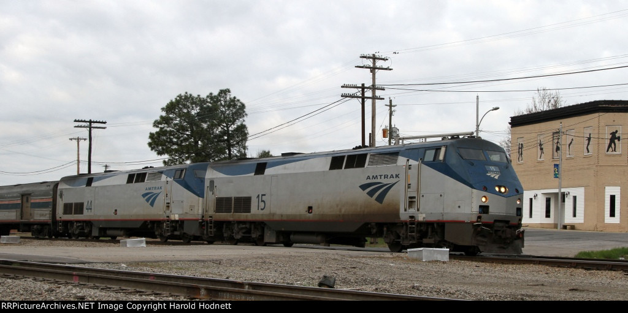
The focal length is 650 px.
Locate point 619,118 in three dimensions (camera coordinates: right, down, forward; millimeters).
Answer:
(21278, -2652, 45219)

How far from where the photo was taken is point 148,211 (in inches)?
1272

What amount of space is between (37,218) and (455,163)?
97.6ft

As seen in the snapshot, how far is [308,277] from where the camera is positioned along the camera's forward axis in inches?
541

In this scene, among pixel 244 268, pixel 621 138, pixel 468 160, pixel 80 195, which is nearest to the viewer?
pixel 244 268

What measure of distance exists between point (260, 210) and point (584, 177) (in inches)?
1159

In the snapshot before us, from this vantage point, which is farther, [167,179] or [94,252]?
[167,179]

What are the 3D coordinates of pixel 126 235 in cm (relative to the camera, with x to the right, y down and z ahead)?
(-999, 421, 3447)

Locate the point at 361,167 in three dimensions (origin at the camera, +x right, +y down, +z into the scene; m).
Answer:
(1.68, 0.39, 22.88)

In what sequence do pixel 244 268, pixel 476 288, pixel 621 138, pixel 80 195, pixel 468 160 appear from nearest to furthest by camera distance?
pixel 476 288, pixel 244 268, pixel 468 160, pixel 80 195, pixel 621 138

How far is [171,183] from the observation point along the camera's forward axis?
3102cm

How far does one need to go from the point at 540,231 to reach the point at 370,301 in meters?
33.7

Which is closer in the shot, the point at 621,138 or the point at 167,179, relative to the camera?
the point at 167,179

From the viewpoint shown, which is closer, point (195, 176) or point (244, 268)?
point (244, 268)

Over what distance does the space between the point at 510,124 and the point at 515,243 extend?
3665 centimetres

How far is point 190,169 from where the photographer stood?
3034 centimetres

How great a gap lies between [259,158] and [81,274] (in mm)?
16675

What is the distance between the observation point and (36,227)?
134ft

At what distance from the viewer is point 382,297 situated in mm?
8867

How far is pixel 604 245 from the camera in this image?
1160 inches

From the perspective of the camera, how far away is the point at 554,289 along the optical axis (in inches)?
476

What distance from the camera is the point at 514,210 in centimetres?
2008

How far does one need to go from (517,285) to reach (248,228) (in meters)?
16.2
